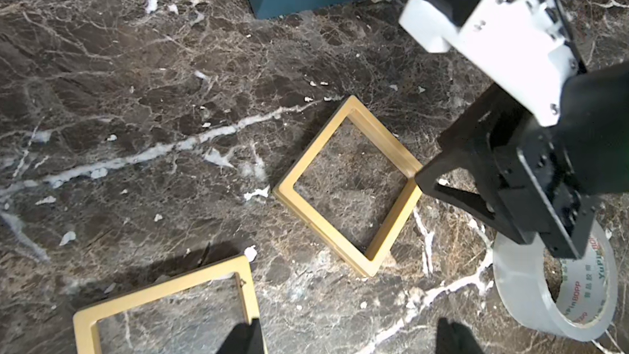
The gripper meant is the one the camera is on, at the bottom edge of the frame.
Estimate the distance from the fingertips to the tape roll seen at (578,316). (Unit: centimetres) The Euclidean distance from the gripper fingertips to the tape roll seen at (578,316) is 30.6 centimetres.
